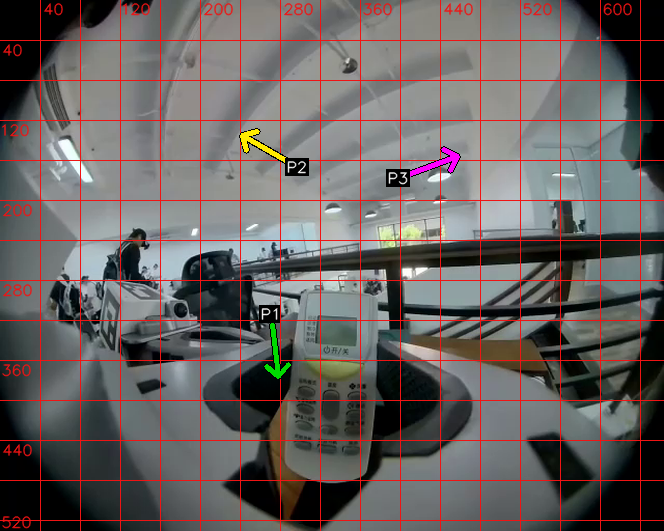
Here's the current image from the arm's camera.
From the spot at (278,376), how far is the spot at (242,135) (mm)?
3970 millimetres.

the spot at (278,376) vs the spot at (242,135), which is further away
The spot at (242,135).

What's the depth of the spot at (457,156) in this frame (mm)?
3120 millimetres.

